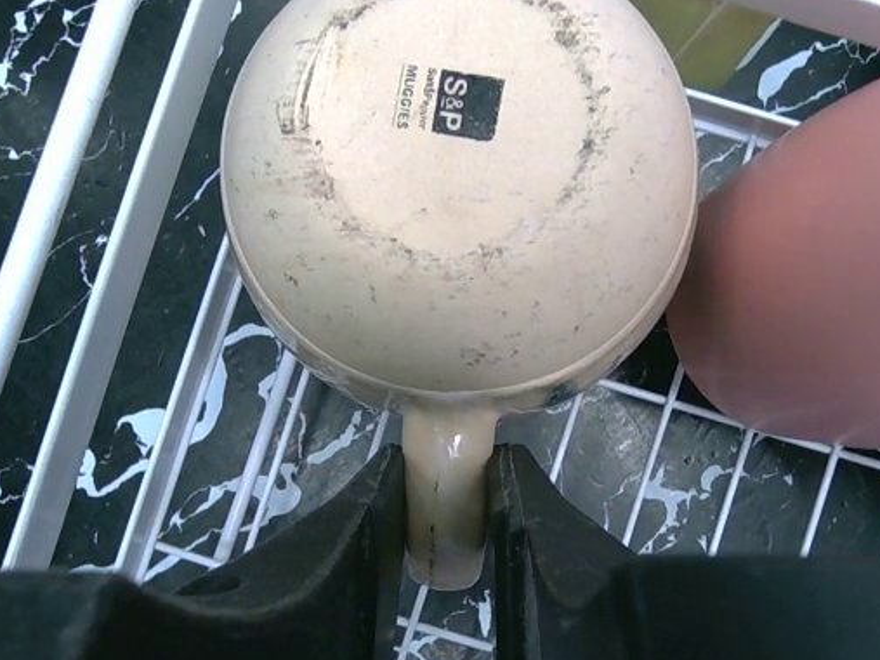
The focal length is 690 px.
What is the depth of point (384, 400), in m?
0.133
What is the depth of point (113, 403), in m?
0.241
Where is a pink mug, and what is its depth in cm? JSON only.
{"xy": [856, 308], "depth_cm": 11.9}
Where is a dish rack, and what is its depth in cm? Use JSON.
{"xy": [714, 485], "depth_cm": 24.4}
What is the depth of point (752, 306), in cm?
14.8
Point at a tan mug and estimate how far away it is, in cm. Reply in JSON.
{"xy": [459, 139], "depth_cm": 11.0}
